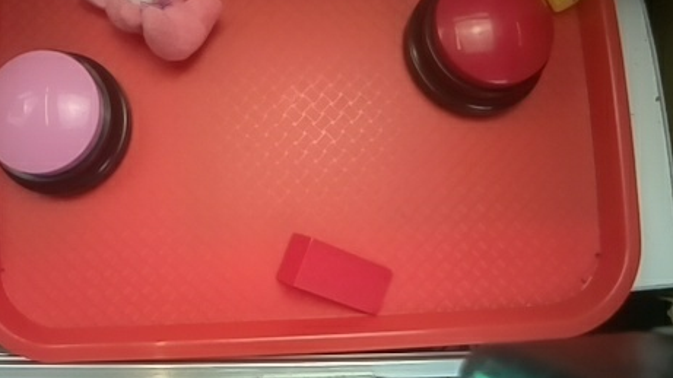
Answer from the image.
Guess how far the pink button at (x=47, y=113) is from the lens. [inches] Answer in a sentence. Along the camera's viewing axis, the pink button at (x=47, y=113) is 10.3 inches out.
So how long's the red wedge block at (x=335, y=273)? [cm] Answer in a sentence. Measured end to end, the red wedge block at (x=335, y=273) is approximately 6.5 centimetres.
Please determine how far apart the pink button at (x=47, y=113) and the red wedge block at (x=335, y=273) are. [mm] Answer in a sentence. The vector from the pink button at (x=47, y=113) to the red wedge block at (x=335, y=273) has a length of 185 millimetres.
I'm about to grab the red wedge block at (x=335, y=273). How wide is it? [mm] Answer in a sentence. To fit around the red wedge block at (x=335, y=273), the fingers should spread 31 millimetres.
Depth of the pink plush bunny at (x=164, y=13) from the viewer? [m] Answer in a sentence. Measured from the camera, the pink plush bunny at (x=164, y=13) is 0.266 metres away.
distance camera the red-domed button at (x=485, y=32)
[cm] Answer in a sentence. In this image, the depth of the red-domed button at (x=485, y=32) is roughly 26.8 centimetres.
